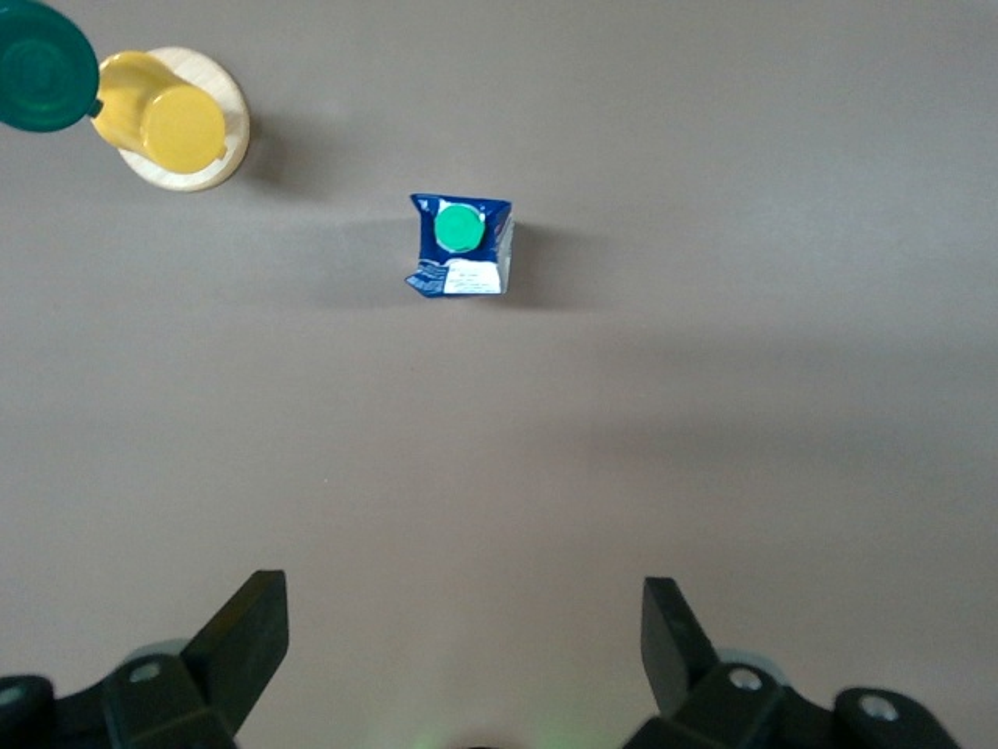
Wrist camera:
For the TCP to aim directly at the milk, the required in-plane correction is 0.020m left and 0.132m up.
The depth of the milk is 0.410m.
